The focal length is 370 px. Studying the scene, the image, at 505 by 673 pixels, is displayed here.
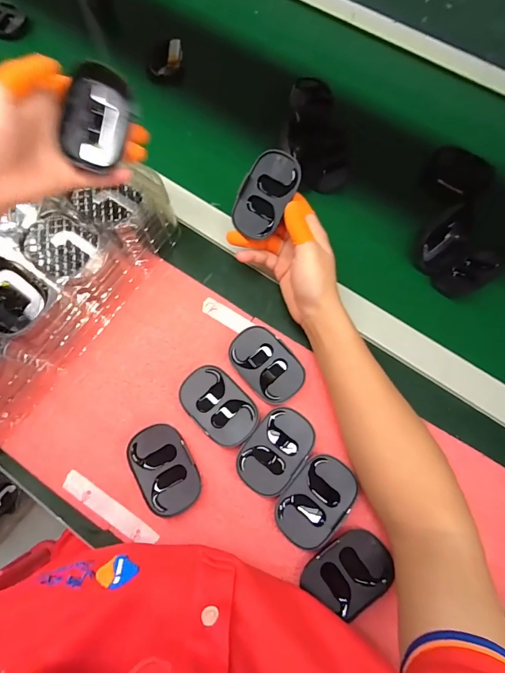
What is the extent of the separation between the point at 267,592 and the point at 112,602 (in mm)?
119

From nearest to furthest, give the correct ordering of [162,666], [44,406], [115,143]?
[162,666] → [115,143] → [44,406]

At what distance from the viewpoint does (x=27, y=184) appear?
30.7 centimetres

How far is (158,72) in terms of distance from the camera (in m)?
0.54

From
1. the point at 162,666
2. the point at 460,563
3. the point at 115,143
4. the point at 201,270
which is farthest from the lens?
the point at 201,270

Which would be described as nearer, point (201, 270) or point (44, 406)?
point (44, 406)

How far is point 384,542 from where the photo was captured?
35.2cm

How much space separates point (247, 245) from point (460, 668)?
1.213 ft

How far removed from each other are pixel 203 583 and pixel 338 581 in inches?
5.85

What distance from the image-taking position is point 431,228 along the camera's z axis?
438mm

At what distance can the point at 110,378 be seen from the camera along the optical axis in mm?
407

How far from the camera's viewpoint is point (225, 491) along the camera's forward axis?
375 mm

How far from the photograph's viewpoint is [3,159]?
282 millimetres

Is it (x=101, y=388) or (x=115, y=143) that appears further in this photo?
(x=101, y=388)

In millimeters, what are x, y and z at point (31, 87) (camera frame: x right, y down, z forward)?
(-178, -200, 285)

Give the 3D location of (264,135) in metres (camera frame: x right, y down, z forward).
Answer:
(0.019, -0.326, 0.588)

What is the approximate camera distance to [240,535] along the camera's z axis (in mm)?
370

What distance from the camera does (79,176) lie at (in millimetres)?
339

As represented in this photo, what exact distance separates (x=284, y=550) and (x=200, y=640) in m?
0.15

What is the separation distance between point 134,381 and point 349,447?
0.785 ft

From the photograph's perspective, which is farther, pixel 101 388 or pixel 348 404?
pixel 101 388

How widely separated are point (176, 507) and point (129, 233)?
11.17 inches

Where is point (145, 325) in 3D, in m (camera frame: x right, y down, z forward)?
(-0.126, -0.013, 0.426)
